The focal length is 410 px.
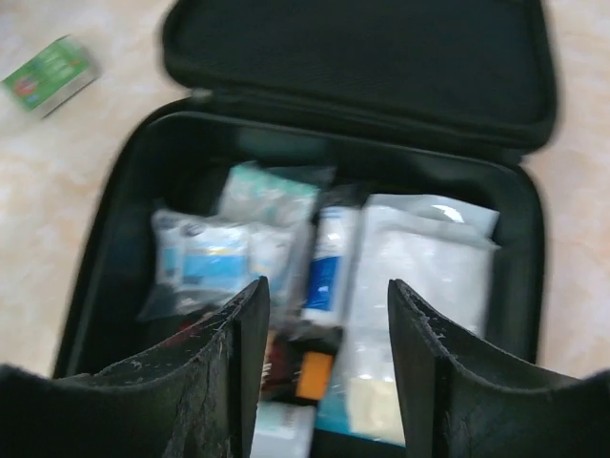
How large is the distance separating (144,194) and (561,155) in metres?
0.316

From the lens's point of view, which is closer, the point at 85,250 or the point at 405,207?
the point at 85,250

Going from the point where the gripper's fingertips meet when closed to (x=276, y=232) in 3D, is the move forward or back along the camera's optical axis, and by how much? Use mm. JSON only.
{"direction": "forward", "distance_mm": 120}

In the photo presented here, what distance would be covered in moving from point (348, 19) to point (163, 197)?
0.170 metres

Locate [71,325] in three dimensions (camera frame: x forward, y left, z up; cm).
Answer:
(23.0, 12.5, -5.2)

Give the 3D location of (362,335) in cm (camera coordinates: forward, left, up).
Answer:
(26.2, -3.7, -6.8)

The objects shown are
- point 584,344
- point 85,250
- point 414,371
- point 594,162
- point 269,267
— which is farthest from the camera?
point 594,162

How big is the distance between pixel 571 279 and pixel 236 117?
271mm

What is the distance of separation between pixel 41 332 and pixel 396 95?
30.2 centimetres

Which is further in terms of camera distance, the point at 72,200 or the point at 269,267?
the point at 72,200

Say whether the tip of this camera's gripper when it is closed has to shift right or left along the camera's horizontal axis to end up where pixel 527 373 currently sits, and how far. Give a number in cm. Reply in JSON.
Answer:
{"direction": "right", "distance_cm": 3.0}

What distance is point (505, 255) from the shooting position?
264 mm

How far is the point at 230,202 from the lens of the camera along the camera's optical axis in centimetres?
30.7

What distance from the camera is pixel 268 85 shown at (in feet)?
0.778

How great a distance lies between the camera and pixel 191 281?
0.288 metres

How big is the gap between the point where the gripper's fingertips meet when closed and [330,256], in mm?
127

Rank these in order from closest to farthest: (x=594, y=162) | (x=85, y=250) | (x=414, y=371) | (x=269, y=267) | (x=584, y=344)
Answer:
(x=414, y=371) → (x=85, y=250) → (x=269, y=267) → (x=584, y=344) → (x=594, y=162)

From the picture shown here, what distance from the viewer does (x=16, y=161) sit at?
34.4 cm

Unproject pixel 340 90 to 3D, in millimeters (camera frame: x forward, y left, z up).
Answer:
(235, -21, 79)

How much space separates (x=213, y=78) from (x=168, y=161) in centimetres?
7.2

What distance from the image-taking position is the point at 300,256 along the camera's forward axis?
0.269 metres

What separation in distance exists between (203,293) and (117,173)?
94 millimetres

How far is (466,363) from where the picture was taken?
7.6cm

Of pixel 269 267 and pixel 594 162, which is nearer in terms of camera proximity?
pixel 269 267

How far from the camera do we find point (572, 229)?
1.004 feet

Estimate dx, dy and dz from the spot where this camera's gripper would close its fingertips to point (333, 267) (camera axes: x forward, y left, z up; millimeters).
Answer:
(125, -10, -4)

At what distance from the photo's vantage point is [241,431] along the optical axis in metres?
0.105
